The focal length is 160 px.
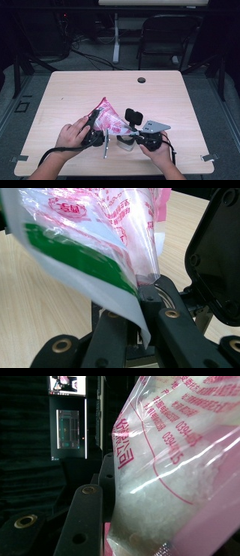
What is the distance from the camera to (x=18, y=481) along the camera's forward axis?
212.5 centimetres

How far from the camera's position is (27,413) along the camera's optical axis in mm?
1983

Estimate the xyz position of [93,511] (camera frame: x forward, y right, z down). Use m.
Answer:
(0.066, -0.011, 0.018)

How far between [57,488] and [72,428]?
2.930 feet

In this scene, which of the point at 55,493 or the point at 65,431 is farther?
the point at 55,493

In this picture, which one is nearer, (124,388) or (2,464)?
(124,388)

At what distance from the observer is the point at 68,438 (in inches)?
68.84

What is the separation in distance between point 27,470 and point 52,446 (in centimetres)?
63.8

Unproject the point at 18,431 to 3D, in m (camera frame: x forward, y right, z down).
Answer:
(2.014, -1.225, -0.422)

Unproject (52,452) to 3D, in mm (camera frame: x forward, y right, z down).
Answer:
(1773, -715, -141)

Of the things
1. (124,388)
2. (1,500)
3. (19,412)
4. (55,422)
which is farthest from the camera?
(1,500)

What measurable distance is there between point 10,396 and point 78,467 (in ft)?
3.757

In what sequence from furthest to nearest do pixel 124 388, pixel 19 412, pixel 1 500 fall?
pixel 1 500 > pixel 19 412 > pixel 124 388

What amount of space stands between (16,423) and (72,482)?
3.185 ft

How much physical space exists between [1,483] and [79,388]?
5.095 ft

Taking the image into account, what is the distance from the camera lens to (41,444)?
6.764 feet

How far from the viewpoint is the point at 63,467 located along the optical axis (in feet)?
6.135

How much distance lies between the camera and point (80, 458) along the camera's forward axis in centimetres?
180.0

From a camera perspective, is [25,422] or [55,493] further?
[55,493]

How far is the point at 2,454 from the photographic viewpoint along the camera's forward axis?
205.0 cm

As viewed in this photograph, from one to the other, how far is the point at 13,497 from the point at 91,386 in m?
1.694

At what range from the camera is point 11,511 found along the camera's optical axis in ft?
7.162

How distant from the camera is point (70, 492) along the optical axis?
197.4cm
